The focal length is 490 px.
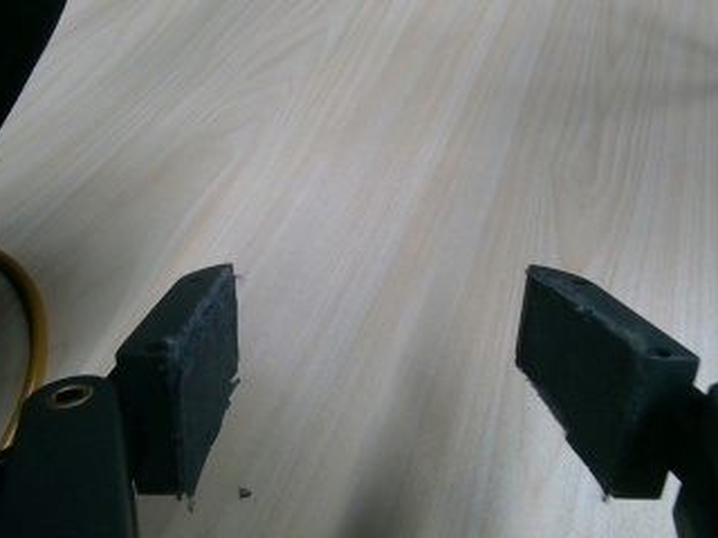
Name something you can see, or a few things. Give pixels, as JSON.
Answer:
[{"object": "ring", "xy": [39, 317]}]

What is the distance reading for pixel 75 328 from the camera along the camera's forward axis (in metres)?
0.18

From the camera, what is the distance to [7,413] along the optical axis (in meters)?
0.16

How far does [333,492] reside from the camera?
5.71 inches

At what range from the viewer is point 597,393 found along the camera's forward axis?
8.1 centimetres

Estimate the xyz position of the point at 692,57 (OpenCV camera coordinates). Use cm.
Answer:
(18.7, -12.0, 28.1)

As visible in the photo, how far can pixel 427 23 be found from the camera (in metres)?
0.31

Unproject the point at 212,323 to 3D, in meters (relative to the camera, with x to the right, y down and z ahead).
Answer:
(-0.026, 0.010, 0.086)

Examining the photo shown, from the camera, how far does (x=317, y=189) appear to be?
0.22 m

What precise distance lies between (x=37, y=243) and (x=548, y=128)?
0.24 metres

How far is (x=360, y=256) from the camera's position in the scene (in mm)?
198

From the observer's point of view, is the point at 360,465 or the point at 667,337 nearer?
the point at 667,337

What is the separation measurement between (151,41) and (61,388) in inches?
11.97

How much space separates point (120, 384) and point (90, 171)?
0.20 m

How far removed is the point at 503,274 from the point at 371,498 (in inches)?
3.83

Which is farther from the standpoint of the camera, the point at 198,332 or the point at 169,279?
the point at 169,279

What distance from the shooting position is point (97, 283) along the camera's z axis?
0.19 meters

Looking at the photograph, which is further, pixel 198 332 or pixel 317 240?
pixel 317 240
